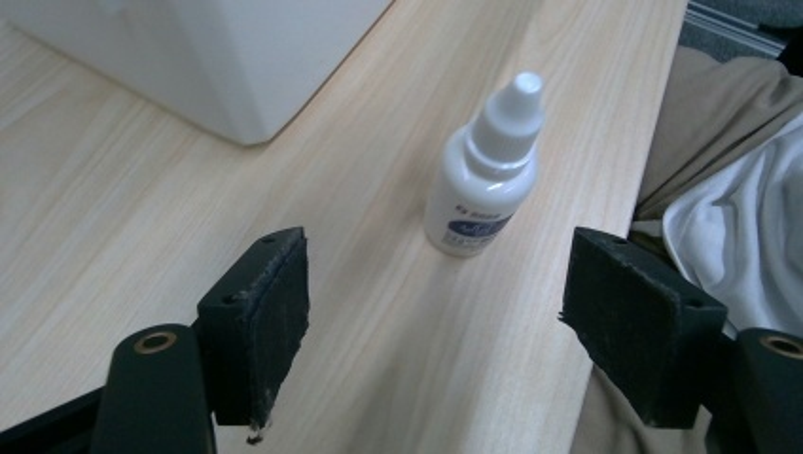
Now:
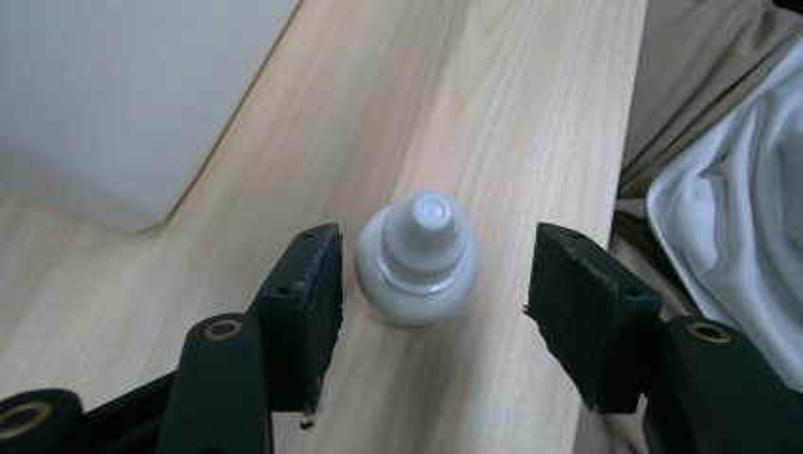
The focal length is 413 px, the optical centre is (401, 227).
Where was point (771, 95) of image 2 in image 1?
[779, 141]
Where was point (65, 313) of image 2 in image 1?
[178, 199]
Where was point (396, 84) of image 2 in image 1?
[465, 70]
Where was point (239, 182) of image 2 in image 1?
[330, 124]
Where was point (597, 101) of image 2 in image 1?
[629, 107]
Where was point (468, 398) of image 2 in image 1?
[499, 318]
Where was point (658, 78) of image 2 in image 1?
[682, 119]
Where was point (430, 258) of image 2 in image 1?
[512, 129]
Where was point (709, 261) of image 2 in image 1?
[717, 276]
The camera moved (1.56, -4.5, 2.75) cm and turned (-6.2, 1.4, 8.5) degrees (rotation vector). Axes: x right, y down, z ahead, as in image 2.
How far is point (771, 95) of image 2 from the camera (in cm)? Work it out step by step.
Same point in image 1: (779, 141)
Lens distortion: small
Corrected for the turn = (779, 141) rotated by (6.2, -1.4, -8.5) degrees = (754, 40)
Parallax in y = 40 - 95 = -55 px
Pixels from centre = 40 - 227 = -187 px
Depth = (focal length * move down - pixels from centre * move ahead) / parallax = (413 * (-4.5) - (-187) * 2.75) / (-55) = (-1858.5 - (-514.25)) / (-55) = -1344.25 / (-55) = 24.4 cm
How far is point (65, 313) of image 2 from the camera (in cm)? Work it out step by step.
Same point in image 1: (178, 199)
Lens distortion: small
Corrected for the turn = (178, 199) rotated by (6.2, -1.4, -8.5) degrees = (158, 188)
Parallax in y = 188 - 313 = -125 px
Pixels from centre = 188 - 227 = -39 px
Depth = (focal length * move down - pixels from centre * move ahead) / parallax = (413 * (-4.5) - (-39) * 2.75) / (-125) = (-1858.5 - (-107.25)) / (-125) = -1751.25 / (-125) = 14.0 cm
